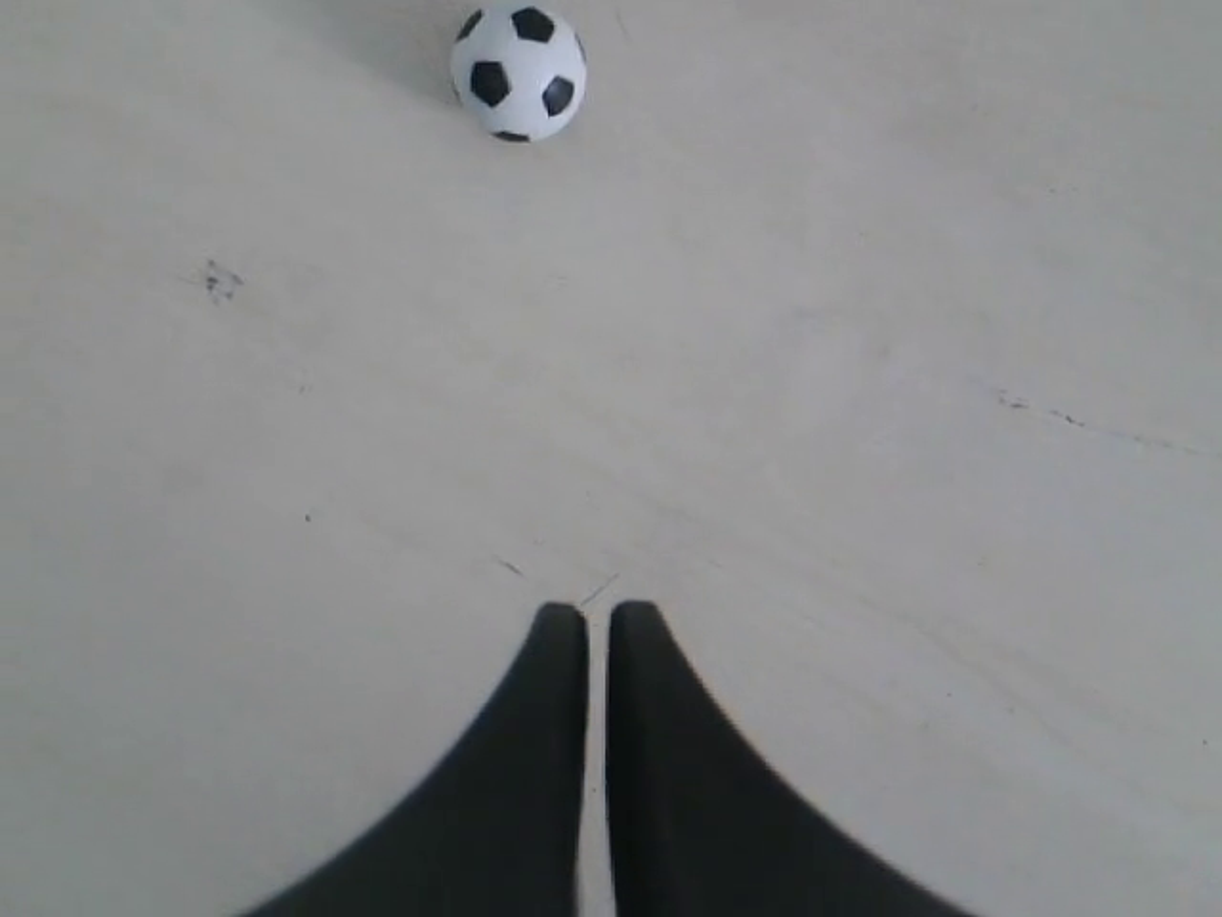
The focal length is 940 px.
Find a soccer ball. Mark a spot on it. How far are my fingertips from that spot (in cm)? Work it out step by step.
Where the fingertips would meet: at (604, 668), depth ≈ 12.0 cm
Soccer ball: at (520, 71), depth ≈ 23.5 cm
Ahead = object depth - fingertip depth = 23.5 - 12.0 = 11.5 cm
Right of the fingertips ≈ -2.1 cm
Down from the fingertips ≈ -11.8 cm
Straight-line distance = √(ahead² + right² + down²) = √(11.5² + (-2.1)² + (-11.8)²) = 16.6 cm
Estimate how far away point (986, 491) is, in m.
0.267
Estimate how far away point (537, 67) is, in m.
0.235
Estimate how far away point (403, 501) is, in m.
0.268
